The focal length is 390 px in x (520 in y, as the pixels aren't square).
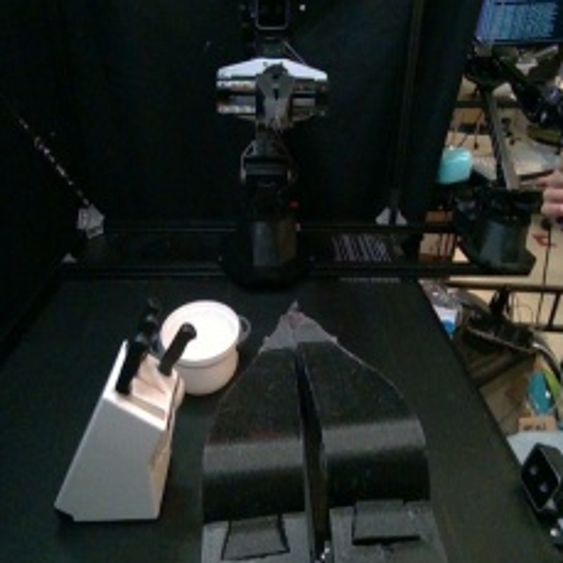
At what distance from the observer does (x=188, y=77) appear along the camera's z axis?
0.790 m

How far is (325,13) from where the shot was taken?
29.47 inches

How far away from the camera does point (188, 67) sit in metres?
0.782

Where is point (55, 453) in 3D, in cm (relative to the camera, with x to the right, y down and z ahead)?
(-26.1, 14.9, 44.5)

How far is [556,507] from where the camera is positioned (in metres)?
0.369

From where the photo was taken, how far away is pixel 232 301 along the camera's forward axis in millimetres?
657

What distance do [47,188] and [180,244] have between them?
253 millimetres

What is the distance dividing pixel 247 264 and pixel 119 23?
0.444 meters

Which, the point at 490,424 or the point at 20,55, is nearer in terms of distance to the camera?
the point at 490,424

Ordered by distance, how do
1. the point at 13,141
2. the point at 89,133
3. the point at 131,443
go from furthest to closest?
1. the point at 89,133
2. the point at 13,141
3. the point at 131,443

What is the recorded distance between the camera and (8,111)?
0.610 metres

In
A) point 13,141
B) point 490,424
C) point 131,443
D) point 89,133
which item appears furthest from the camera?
point 89,133

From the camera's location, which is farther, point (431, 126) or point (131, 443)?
point (431, 126)

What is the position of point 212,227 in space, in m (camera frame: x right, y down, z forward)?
(-0.148, -0.088, 0.834)

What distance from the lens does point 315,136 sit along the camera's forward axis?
0.821m

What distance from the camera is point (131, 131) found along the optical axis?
0.830 metres

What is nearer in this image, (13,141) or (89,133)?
(13,141)

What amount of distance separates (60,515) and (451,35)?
0.828 m

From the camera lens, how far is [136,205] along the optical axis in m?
0.889

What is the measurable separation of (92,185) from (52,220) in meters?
0.159

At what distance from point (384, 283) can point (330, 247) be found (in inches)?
5.22

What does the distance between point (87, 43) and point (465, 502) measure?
2.861 feet

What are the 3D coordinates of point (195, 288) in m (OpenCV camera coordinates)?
(-0.151, 0.010, 0.679)
